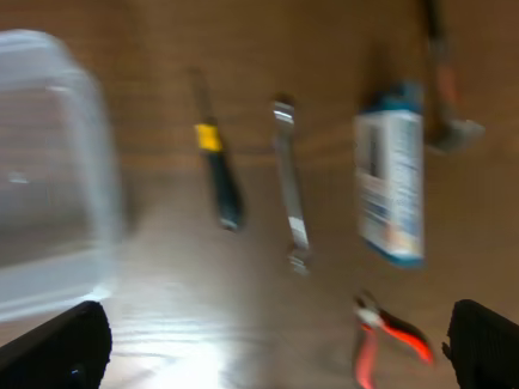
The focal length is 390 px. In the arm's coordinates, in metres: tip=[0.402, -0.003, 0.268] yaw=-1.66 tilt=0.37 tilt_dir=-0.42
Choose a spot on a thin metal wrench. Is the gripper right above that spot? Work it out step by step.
Thin metal wrench: at (284, 108)
Where the gripper would land: (237, 203)
Offset right in the image ≈ 0.044 m
Offset up in the image ≈ 0.089 m
Image right, in the arm's axes = (cos(yaw), sin(yaw)) = (cos(-1.66), sin(-1.66)) = (-0.089, -0.996)
Image up, in the arm's axes = (-sin(yaw), cos(yaw)) = (0.996, -0.089)
Move = offset right · image right + offset up · image up = 0.044 · (-0.089, -0.996) + 0.089 · (0.996, -0.089) = (0.085, -0.052) m
Target = tip + move = (0.402, -0.003) + (0.085, -0.052) = (0.487, -0.055) m
Length of the move = √(0.085² + (-0.052)²) = 0.100 m
Lined up (within 0.02 m)? 0.100 ≥ 0.02, so no
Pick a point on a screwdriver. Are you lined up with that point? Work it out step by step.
Screwdriver: at (209, 141)
Where the gripper would land: (237, 203)
Offset right in the image ≈ -0.025 m
Offset up in the image ≈ 0.057 m
Image right, in the arm's axes = (cos(yaw), sin(yaw)) = (cos(-1.66), sin(-1.66)) = (-0.089, -0.996)
Image up, in the arm's axes = (-sin(yaw), cos(yaw)) = (0.996, -0.089)
Move = offset right · image right + offset up · image up = -0.025 · (-0.089, -0.996) + 0.057 · (0.996, -0.089) = (0.059, 0.020) m
Target = tip + move = (0.402, -0.003) + (0.059, 0.020) = (0.461, 0.017) m
Length of the move = √(0.059² + 0.020²) = 0.062 m
Lined up (within 0.02 m)? 0.062 ≥ 0.02, so no
